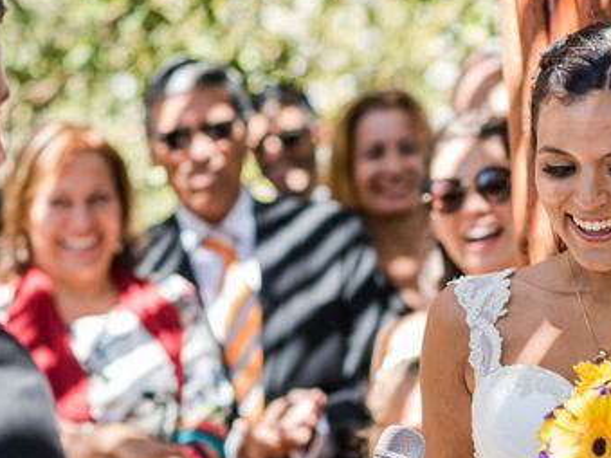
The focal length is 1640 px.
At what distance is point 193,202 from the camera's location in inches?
229

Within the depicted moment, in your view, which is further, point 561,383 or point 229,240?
point 229,240

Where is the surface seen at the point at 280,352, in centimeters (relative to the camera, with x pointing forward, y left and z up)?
(560, 9, -42)

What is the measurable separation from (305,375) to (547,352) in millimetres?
2540

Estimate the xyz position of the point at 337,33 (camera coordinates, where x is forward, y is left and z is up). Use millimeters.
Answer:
(11354, -225, 1346)

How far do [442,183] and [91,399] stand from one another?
1.37 meters

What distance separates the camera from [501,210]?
4.57 m

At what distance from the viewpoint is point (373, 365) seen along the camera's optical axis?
16.3 ft

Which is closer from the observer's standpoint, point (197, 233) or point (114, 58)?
point (197, 233)

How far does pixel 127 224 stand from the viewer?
5.63 meters

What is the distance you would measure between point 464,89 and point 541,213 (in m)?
2.24

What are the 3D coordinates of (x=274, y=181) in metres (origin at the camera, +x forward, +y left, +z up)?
(7.10, 0.13, 0.21)

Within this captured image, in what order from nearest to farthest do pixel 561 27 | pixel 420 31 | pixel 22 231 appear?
pixel 561 27 → pixel 22 231 → pixel 420 31

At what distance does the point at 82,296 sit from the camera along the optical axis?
5447mm

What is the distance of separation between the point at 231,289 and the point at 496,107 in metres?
1.13

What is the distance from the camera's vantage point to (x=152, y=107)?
601 centimetres

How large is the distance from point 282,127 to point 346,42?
4.67 m

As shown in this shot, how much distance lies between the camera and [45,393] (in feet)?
7.16

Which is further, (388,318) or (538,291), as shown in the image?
(388,318)

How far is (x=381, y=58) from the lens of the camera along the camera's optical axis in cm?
1191

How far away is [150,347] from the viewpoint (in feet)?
17.3

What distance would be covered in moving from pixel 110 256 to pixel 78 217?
18 centimetres

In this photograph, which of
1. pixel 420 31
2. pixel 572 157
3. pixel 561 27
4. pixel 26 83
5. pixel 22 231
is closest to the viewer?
pixel 572 157
